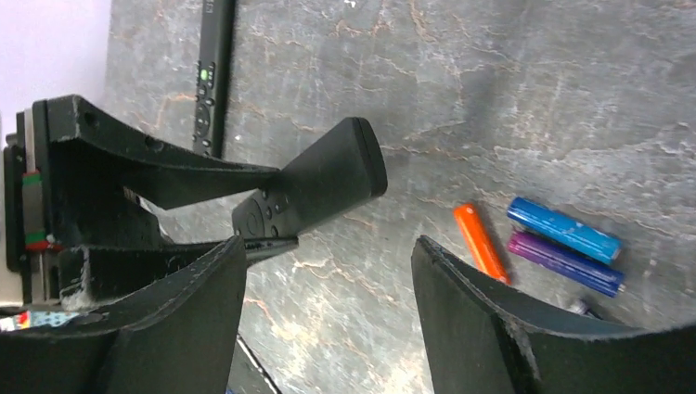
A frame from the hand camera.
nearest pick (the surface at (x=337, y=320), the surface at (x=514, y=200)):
The surface at (x=514, y=200).
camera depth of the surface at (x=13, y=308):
13.2 centimeters.
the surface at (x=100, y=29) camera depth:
61.0 centimeters.
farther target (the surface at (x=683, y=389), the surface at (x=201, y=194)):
The surface at (x=201, y=194).
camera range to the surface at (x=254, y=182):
23.4 centimeters.
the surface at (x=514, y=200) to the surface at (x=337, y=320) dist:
14.6 centimeters.
